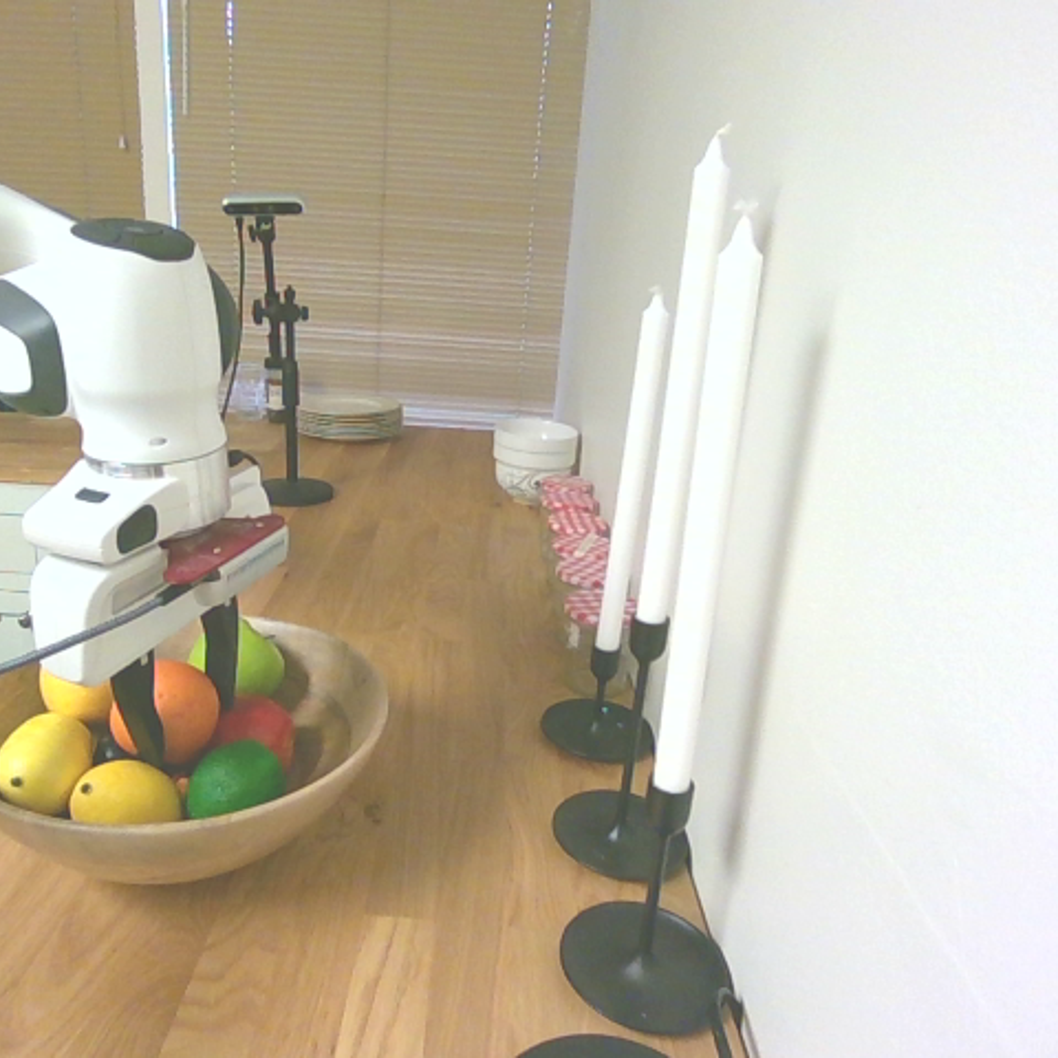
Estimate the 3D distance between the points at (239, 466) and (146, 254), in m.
0.179
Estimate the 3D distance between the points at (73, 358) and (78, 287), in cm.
4.1
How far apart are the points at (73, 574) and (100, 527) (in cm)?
3.2
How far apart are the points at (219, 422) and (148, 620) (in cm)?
13.2
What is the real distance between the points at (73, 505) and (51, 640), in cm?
7.8
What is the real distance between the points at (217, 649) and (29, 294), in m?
0.270
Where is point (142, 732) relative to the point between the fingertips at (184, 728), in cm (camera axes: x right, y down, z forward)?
-1.3, -0.9, -5.3
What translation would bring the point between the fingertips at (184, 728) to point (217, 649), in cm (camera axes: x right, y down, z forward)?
2.3, -5.7, 0.6
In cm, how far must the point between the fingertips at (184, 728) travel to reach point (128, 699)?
7.7
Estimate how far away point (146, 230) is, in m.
0.480
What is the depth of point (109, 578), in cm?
49.0
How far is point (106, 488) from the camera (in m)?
0.501
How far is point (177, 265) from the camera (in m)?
0.474
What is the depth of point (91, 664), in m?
0.499
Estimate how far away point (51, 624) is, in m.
0.486
